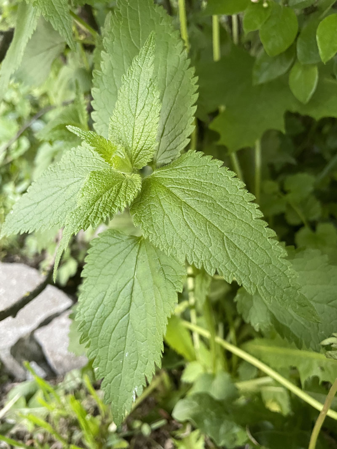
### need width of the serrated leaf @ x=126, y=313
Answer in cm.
4.7 cm

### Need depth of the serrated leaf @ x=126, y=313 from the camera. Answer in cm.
22.1 cm

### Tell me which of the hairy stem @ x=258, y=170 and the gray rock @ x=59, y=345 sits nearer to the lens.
The hairy stem

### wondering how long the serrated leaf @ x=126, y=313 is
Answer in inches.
3.8 in

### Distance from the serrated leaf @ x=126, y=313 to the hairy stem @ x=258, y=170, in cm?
17.8 cm

